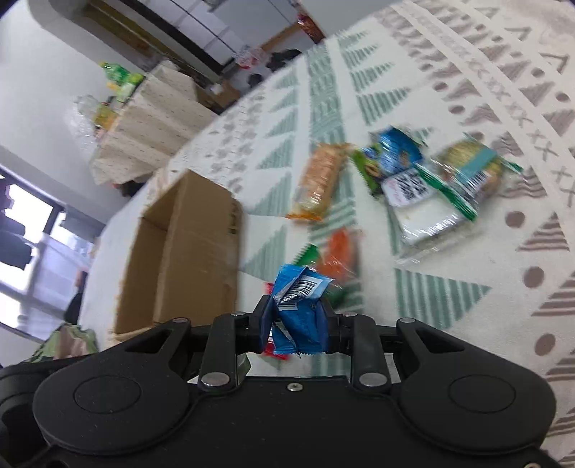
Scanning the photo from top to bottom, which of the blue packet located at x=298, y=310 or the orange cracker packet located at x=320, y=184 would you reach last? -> the blue packet
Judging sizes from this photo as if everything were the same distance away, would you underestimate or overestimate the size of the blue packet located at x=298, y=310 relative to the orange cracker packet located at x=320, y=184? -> overestimate
